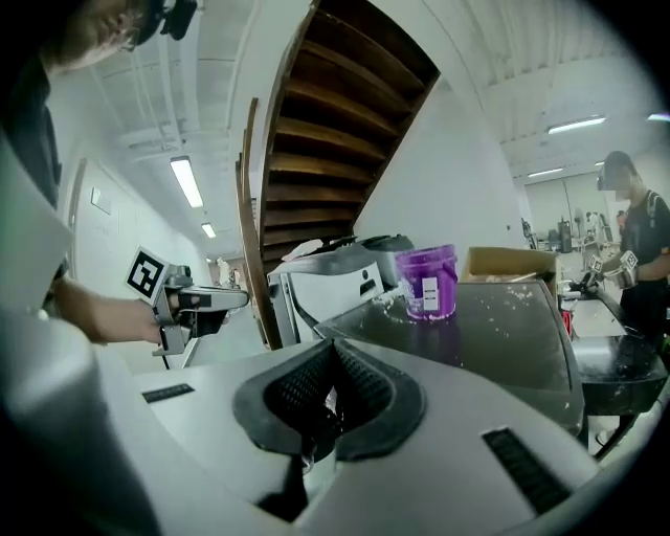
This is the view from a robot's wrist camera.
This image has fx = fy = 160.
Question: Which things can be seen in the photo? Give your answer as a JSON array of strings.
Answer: ["gripper", "purple bucket", "dark table", "cardboard box", "wooden staircase", "square black-and-white marker", "person on the left", "person in a cap on the right", "ceiling lights"]

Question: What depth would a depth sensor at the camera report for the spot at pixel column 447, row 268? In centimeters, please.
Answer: approximately 32.9 centimeters

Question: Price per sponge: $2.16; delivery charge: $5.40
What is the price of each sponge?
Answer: Each sponge costs $2.16.

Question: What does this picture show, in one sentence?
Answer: A wide-angle gripper view of a white-walled workspace with a purple container on a dark table, a wooden staircase behind it, and people on both sides.

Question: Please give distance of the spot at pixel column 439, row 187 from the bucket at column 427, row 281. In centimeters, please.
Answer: approximately 131.6 centimeters

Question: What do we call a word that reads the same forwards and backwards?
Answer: A palindrome

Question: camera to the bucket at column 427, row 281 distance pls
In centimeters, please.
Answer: approximately 34.4 centimeters

